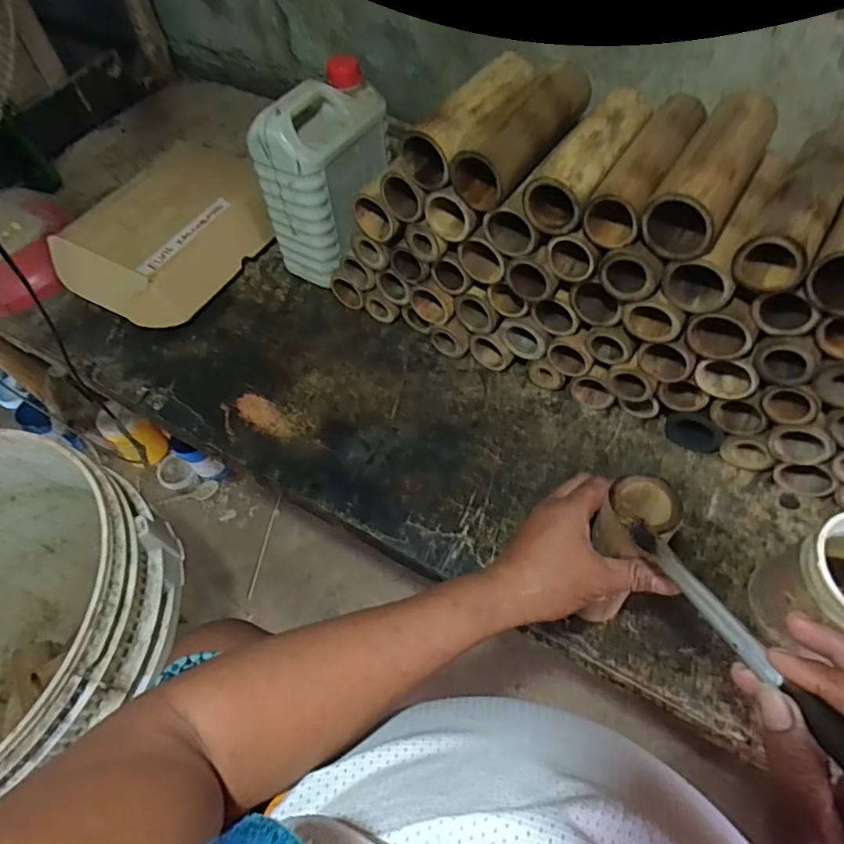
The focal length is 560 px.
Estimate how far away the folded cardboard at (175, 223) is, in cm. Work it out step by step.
Edges: (71, 292), (248, 159)
Real size ≈ 32.1 cm
Size in pixels = √((248 − 71)² + (292 − 159)²) = 221 px
Depth = focal length × real size / size in pixels = 560 × 32.1 / 221 = 81.3 cm
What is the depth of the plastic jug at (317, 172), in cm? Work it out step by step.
Edges: (357, 60), (277, 242)
Real size ≈ 26.5 cm
Size in pixels = √((357 − 277)² + (242 − 60)²) = 199 px
Depth = focal length × real size / size in pixels = 560 × 26.5 / 199 = 74.6 cm
